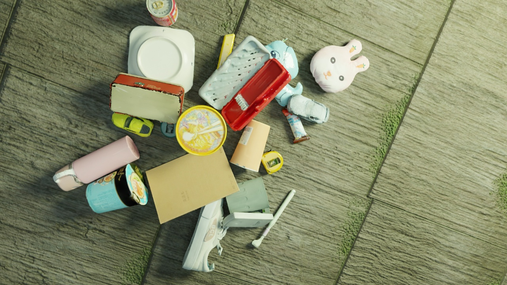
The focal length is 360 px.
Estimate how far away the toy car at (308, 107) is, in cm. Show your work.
Edges: (288, 100), (328, 118)
True span across the view: about 11.3 cm
Span in pixels = sqrt((328 - 288)^2 + (118 - 100)^2) = 44 px
Distance from the camera = focal length * true span / span in pixels = 360 * 11.3 / 44 = 92.5 cm
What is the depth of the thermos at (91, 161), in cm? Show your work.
Edges: (56, 183), (136, 145)
True span across the view: about 21.7 cm
Span in pixels = sqrt((136 - 56)^2 + (183 - 145)^2) = 89 px
Distance from the camera = focal length * true span / span in pixels = 360 * 21.7 / 89 = 87.8 cm
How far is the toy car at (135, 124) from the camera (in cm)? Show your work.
Edges: (111, 118), (152, 130)
True span across the view: about 10.6 cm
Span in pixels = sqrt((152 - 111)^2 + (130 - 118)^2) = 43 px
Distance from the camera = focal length * true span / span in pixels = 360 * 10.6 / 43 = 88.7 cm
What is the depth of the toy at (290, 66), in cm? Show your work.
Edges: (273, 41), (286, 106)
True span across the view: about 17.0 cm
Span in pixels = sqrt((286 - 273)^2 + (106 - 41)^2) = 66 px
Distance from the camera = focal length * true span / span in pixels = 360 * 17.0 / 66 = 92.7 cm
